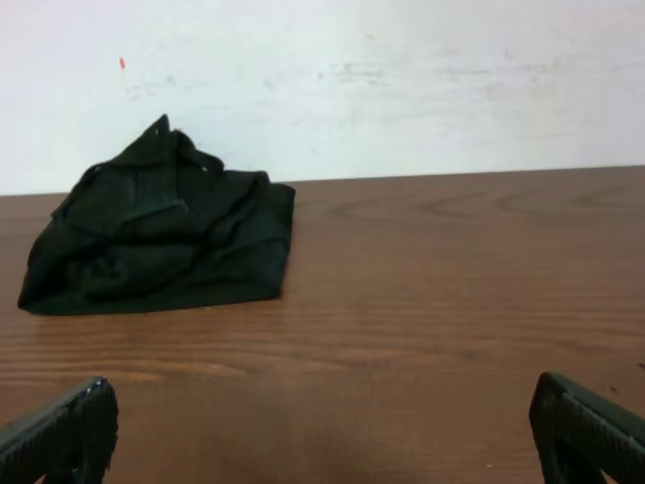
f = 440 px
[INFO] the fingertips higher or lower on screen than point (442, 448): Higher
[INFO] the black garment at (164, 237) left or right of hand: Left
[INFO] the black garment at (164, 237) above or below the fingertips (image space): Above
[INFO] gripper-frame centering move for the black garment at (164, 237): 5 in to the left / 4 in down
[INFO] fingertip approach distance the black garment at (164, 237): 11 in
